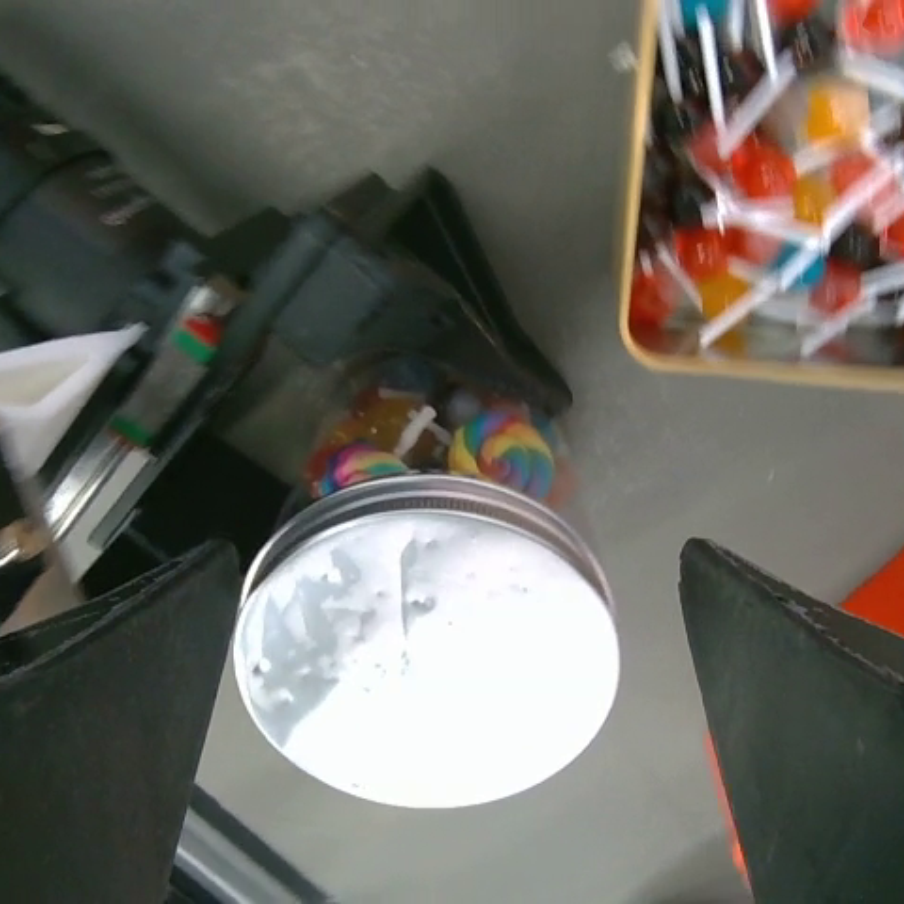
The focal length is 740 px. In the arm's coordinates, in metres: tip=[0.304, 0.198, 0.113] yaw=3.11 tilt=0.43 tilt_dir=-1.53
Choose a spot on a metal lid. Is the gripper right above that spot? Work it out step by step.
Metal lid: at (428, 645)
Going straight down, the gripper lands at: (457, 558)
Gap right in the image ≈ -0.006 m
Gap up in the image ≈ -0.022 m
Image right, in the arm's axes = (cos(yaw), sin(yaw)) = (cos(3.11), sin(3.11)) = (-1.000, 0.032)
Image up, in the arm's axes = (-sin(yaw), cos(yaw)) = (-0.032, -1.000)
Move = gap right × image right + gap up × image up = -0.006 × (-1.000, 0.032) + (-0.022) × (-0.032, -1.000) = (0.007, 0.022) m
New position = tip + move = (0.304, 0.198) + (0.007, 0.022) = (0.311, 0.220) m
Length of the move = √(0.007² + 0.022²) = 0.023 m
Lined up (within 0.02 m)? 0.023 ≥ 0.02, so no
